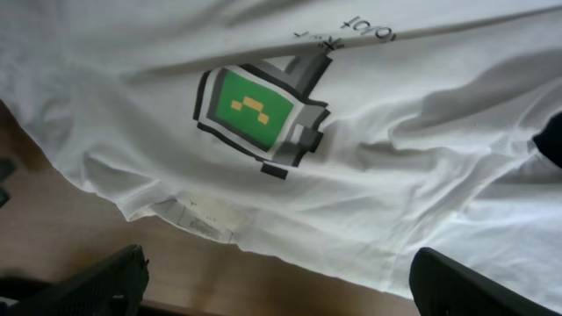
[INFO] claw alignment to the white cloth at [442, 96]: 12 cm to the right, 2 cm up
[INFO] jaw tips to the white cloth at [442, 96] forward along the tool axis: 15 cm
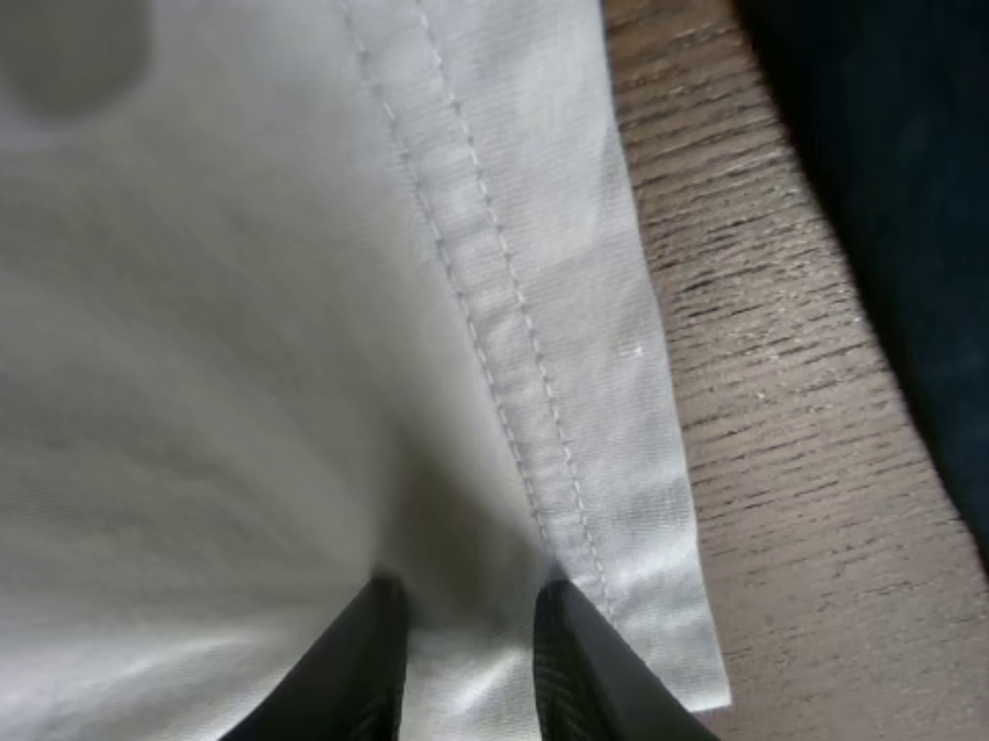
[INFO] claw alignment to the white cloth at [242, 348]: 3 cm to the left, 4 cm up
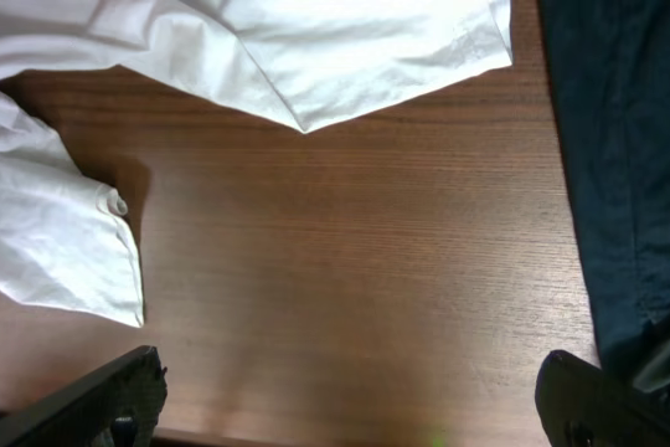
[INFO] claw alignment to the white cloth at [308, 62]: 3 cm to the left, 6 cm up
